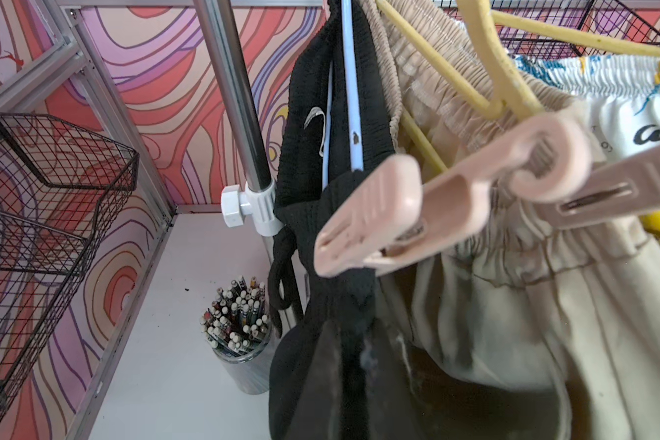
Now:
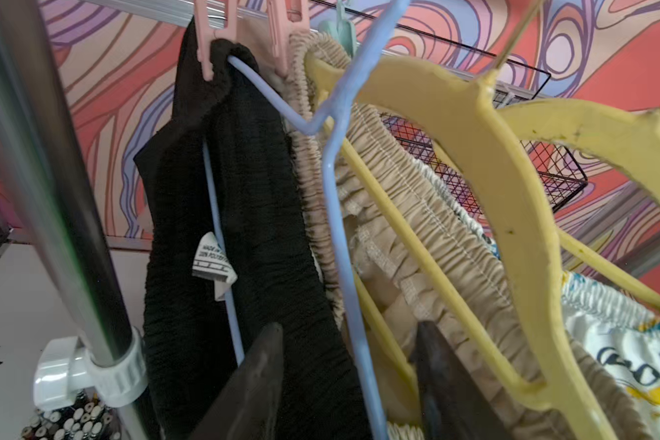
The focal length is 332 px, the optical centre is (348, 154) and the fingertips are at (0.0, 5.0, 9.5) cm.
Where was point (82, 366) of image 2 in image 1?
[245, 198]
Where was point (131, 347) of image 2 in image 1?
[271, 183]
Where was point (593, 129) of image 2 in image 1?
out of view
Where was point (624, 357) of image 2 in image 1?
out of view
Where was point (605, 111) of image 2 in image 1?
out of view
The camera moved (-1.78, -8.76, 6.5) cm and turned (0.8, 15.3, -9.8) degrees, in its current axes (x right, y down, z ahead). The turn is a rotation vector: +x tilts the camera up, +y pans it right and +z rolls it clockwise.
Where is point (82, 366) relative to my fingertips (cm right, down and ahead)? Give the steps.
In image 1: (245, 198)
Lens distortion: small
With the camera's turn undone = (245, 198) rotated by (-0.8, -15.3, 9.8) degrees = (129, 180)
Shift in y = 180 − 366 = -186 px
Pixels from centre = 180 − 154 = 26 px
Depth = (focal length × move down − pixels from centre × move ahead) ÷ shift = (332 × (-8.76) − 26 × 6.5) ÷ (-186) = (-2908.32 − 169) ÷ (-186) = -3077.32 ÷ (-186) = 16.5 cm
Right of the camera ≈ -13.3 cm
Down from the camera ≈ 9.8 cm
From the fingertips = (right, down, depth) − fingertips = (-13.3, 9.8, 16.5) − (0.0, 5.0, 9.5) = (-13.3, 4.8, 7.0) cm
Between the fingers? no
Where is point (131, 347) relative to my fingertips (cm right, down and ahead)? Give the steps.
In image 1: (271, 183)
Lens distortion: small
With the camera's turn undone = (271, 183) rotated by (-0.8, -15.3, 9.8) degrees = (164, 168)
Shift in y = 168 − 347 = -179 px
Pixels from centre = 168 − 154 = 14 px
Depth = (focal length × move down − pixels from centre × move ahead) ÷ shift = (332 × (-8.76) − 14 × 6.5) ÷ (-179) = (-2908.32 − 91) ÷ (-179) = -2999.32 ÷ (-179) = 16.8 cm
Right of the camera ≈ -11.0 cm
Down from the camera ≈ 9.1 cm
From the fingertips = (right, down, depth) − fingertips = (-11.0, 9.1, 16.8) − (0.0, 5.0, 9.5) = (-11.0, 4.1, 7.3) cm
Between the fingers? no
